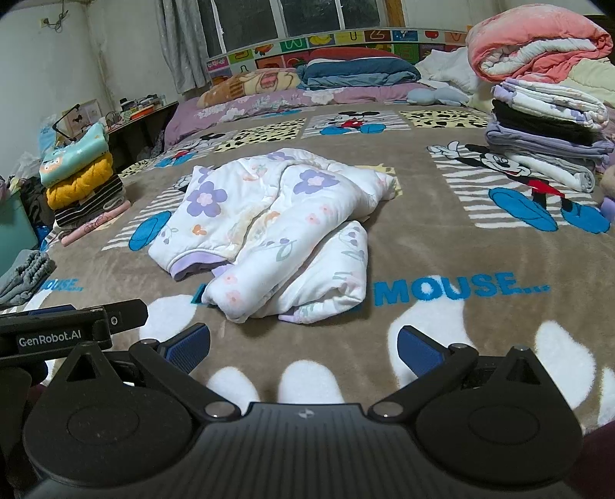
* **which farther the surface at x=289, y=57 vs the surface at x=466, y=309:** the surface at x=289, y=57
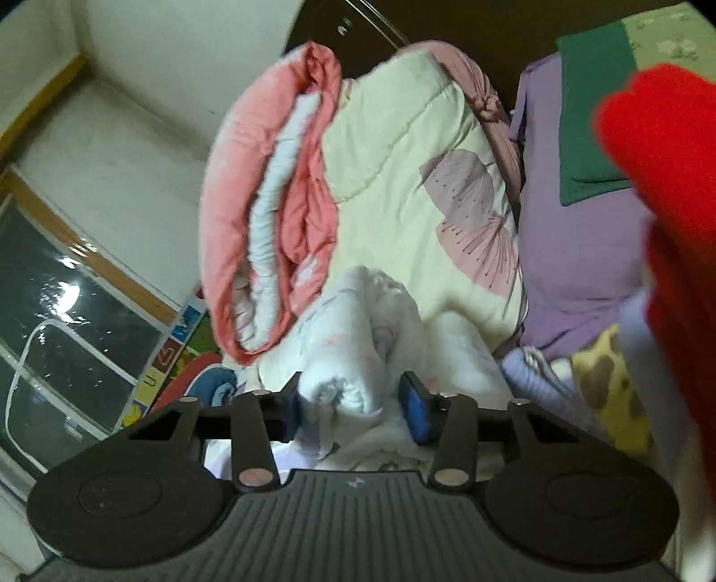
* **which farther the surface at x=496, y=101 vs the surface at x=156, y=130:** the surface at x=156, y=130
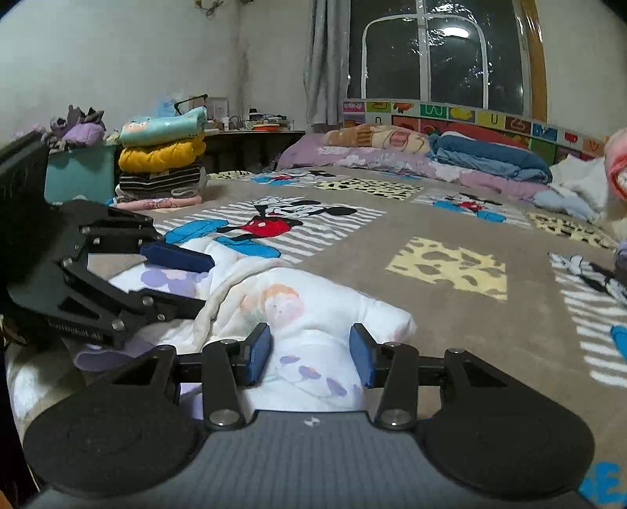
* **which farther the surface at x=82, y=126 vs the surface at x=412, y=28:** the surface at x=412, y=28
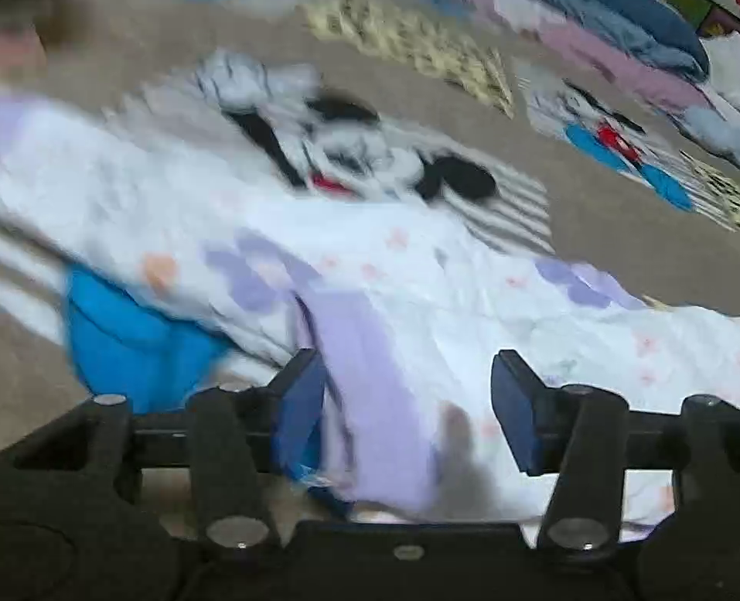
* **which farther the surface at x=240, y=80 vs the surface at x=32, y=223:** the surface at x=240, y=80
